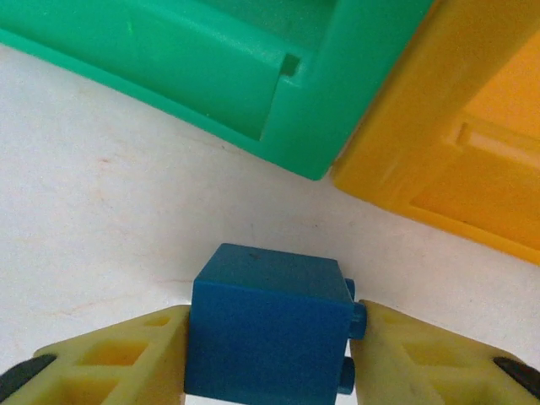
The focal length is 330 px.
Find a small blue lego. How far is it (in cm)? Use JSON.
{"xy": [274, 318], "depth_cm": 7.9}
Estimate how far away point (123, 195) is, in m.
0.110
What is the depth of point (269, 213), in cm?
10.7
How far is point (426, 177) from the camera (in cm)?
6.0
